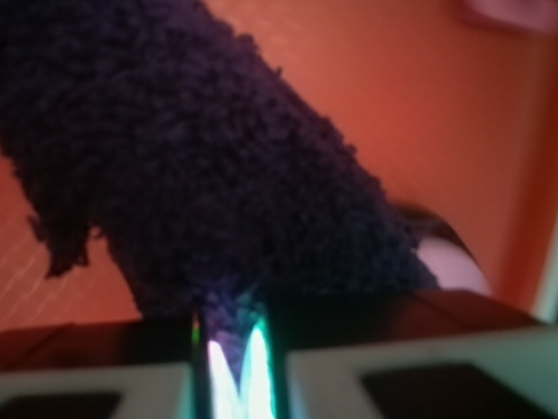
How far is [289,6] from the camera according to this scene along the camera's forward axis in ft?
0.453

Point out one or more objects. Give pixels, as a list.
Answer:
- cloth (178, 150)

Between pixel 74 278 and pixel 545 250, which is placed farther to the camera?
pixel 545 250

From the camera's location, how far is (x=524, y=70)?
172 millimetres

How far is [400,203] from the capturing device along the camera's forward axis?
17.7cm

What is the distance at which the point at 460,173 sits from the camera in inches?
7.13

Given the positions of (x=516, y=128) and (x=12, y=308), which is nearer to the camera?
(x=12, y=308)

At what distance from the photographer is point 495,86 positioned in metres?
0.171

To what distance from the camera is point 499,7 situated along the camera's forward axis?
0.157 metres

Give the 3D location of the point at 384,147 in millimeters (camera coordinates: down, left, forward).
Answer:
(-27, -46, 167)

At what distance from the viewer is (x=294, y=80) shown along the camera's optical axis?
147 millimetres

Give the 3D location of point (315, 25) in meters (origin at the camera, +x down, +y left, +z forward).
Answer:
(-0.069, -0.014, 0.143)

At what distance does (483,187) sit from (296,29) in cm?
11.7

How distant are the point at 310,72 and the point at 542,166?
128mm

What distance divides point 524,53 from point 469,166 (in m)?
0.055

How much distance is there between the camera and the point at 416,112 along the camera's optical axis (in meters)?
0.165

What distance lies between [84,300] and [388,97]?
0.154m

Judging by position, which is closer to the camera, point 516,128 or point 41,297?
point 41,297
